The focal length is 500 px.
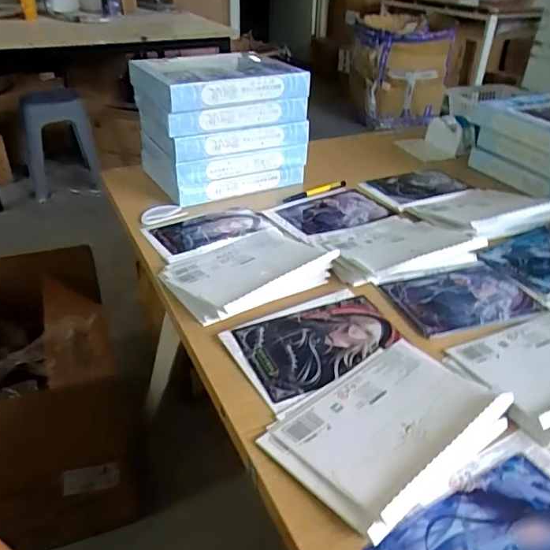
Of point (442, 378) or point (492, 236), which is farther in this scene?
point (492, 236)

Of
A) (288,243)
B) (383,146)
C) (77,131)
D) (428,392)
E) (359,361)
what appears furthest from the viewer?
(77,131)

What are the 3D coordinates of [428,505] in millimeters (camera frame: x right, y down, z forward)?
(117, 175, 386)

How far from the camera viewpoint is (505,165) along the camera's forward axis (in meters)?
0.95

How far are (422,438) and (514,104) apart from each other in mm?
783

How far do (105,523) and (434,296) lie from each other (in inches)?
35.67

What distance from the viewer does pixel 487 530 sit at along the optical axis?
37.1 centimetres

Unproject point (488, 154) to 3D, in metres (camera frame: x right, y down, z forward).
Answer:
(0.410, -0.233, 0.971)

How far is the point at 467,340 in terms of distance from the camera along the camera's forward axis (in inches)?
21.90

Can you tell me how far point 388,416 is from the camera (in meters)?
0.45

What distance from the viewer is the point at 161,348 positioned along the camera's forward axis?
97.9 cm

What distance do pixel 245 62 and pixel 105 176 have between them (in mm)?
320

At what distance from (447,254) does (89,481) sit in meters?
0.82

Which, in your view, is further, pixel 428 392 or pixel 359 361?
pixel 359 361

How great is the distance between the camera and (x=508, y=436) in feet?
1.47

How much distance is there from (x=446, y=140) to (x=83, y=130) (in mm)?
1971

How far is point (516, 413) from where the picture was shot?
0.46m

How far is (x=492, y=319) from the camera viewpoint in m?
0.59

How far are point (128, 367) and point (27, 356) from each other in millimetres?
707

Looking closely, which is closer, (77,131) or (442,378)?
(442,378)

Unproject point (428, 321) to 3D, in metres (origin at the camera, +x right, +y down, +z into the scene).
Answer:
(0.175, 0.054, 0.579)

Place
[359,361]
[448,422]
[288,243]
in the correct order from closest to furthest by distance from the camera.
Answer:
[448,422] → [359,361] → [288,243]

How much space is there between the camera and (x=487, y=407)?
1.430ft
